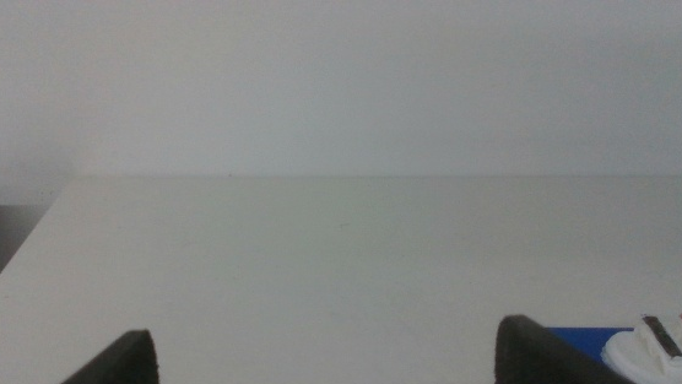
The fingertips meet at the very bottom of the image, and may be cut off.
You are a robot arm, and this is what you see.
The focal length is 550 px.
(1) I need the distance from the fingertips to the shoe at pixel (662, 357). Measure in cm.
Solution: 32.9 cm
